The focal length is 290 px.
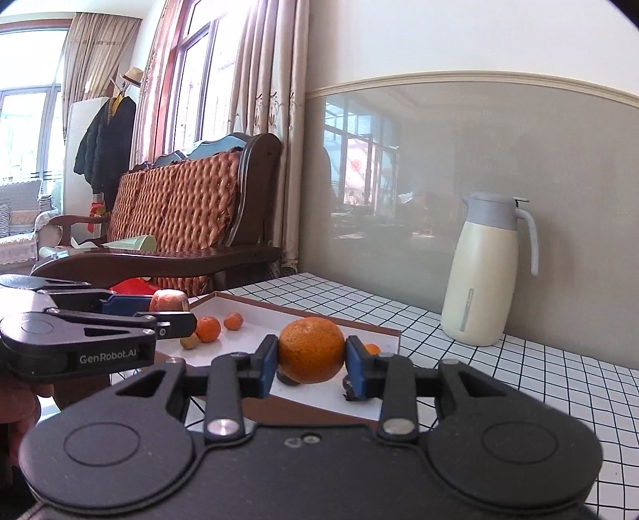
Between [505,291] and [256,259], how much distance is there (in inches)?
24.17

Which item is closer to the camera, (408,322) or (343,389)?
(343,389)

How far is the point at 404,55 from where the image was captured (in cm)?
60.5

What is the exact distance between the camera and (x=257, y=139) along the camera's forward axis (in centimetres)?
77.4

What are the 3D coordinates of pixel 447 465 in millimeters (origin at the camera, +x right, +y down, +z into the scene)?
(25, 36, 42)

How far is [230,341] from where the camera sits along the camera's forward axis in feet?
1.465

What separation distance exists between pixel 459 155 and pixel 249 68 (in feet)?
2.507

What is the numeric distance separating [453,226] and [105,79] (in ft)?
13.018

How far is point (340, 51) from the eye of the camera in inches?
28.72

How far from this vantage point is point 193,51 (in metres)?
1.611

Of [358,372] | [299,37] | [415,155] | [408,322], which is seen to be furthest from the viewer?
[299,37]

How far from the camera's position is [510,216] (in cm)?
42.1

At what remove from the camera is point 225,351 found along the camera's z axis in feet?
1.368

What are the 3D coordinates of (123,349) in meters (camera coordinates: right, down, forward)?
(-0.094, 0.039, 0.123)

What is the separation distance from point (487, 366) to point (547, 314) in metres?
0.226

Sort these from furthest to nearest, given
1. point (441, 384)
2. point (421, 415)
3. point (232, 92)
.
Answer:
point (232, 92) → point (421, 415) → point (441, 384)

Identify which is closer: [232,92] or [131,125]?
[232,92]

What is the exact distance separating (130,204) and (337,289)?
1.405 metres

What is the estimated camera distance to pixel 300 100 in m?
0.786

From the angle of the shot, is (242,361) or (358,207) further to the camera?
(358,207)

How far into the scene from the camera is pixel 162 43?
151.6 cm

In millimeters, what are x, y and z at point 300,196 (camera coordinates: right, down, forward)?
(-37, -228, 896)

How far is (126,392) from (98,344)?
6.4 centimetres
